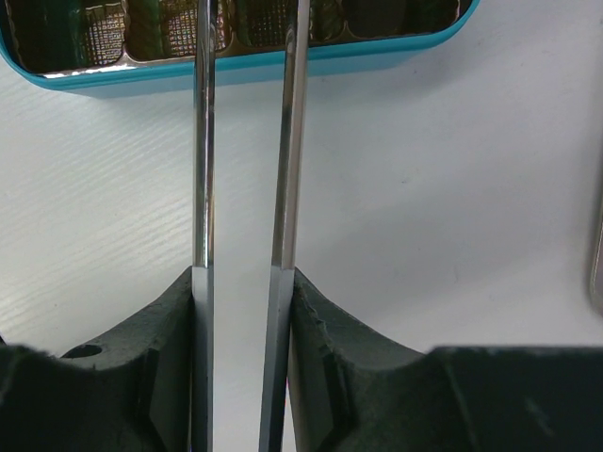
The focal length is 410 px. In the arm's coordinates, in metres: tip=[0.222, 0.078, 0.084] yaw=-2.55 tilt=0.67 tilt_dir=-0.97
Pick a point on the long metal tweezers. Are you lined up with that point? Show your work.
Long metal tweezers: at (297, 41)
Where the gripper would land if lowered vertically: (244, 227)
Gap right in the picture ~ 0.016 m
Gap up in the picture ~ 0.076 m
Picture right, in the arm's axes = (cos(yaw), sin(yaw)) = (cos(-2.55), sin(-2.55)) = (-0.830, -0.558)
Picture up, in the arm's axes = (-sin(yaw), cos(yaw)) = (0.558, -0.830)
Move = gap right * picture right + gap up * picture up = 0.016 * (-0.830, -0.558) + 0.076 * (0.558, -0.830) = (0.029, -0.072) m
Target = tip + move = (0.222, 0.078) + (0.029, -0.072) = (0.251, 0.006) m
Length of the move = sqrt(0.029**2 + (-0.072)**2) = 0.078 m
Lined up (within 0.02 m)? 0.078 >= 0.02, so no
